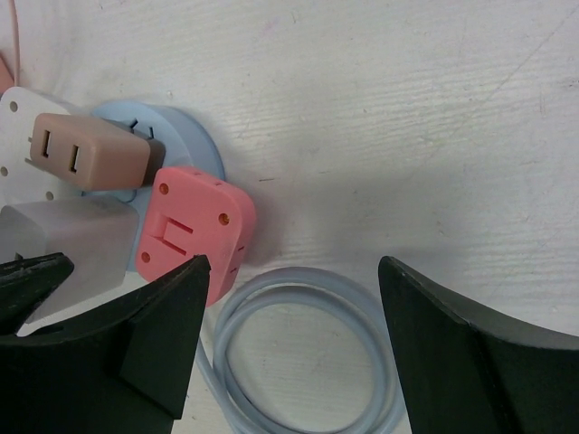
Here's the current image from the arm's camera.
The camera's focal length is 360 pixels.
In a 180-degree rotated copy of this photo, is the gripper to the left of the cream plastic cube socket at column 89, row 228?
Yes.
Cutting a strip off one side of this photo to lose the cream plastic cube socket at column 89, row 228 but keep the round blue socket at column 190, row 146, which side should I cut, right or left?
Left.
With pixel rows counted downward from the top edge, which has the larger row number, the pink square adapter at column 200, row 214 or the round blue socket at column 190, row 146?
The pink square adapter.
